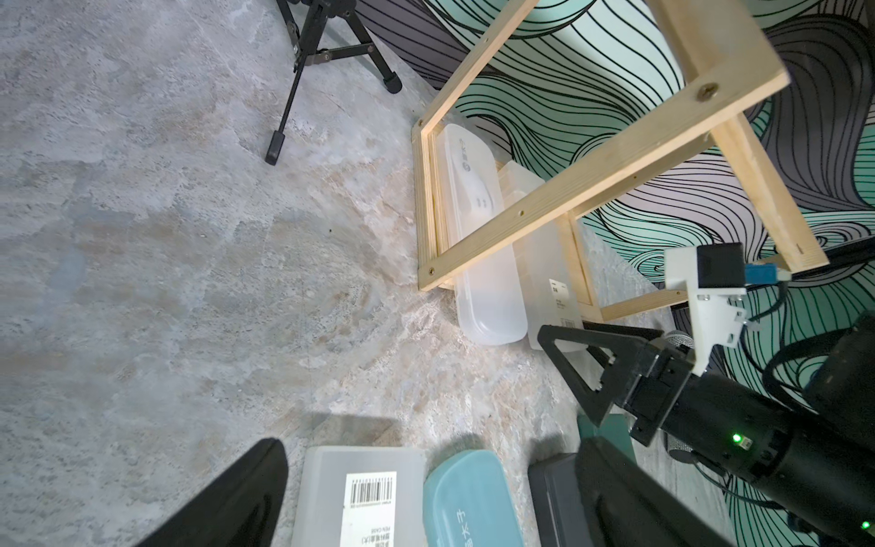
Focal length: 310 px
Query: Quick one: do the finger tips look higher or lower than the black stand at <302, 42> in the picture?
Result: Lower
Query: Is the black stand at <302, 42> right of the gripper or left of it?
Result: Left
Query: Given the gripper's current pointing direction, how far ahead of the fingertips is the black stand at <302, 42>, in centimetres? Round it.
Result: Approx. 23 centimetres
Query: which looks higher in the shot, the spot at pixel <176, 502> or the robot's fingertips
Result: The robot's fingertips
